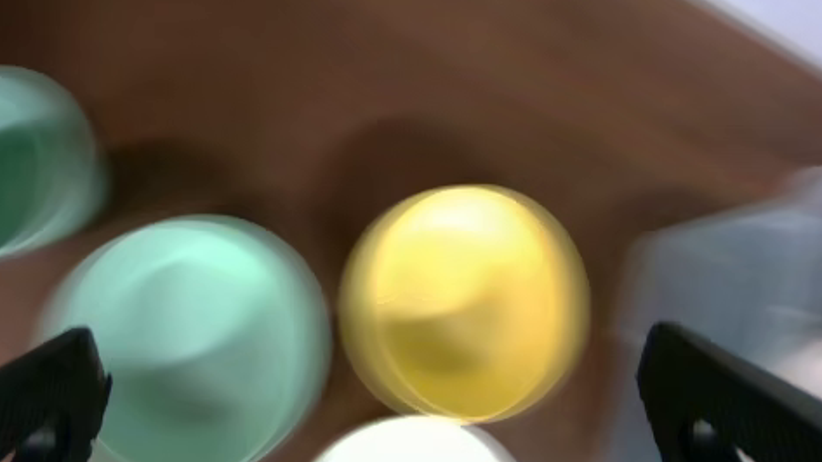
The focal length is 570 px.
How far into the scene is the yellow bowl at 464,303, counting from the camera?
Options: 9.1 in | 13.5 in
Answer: 13.5 in
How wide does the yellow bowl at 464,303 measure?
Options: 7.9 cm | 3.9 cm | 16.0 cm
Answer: 16.0 cm
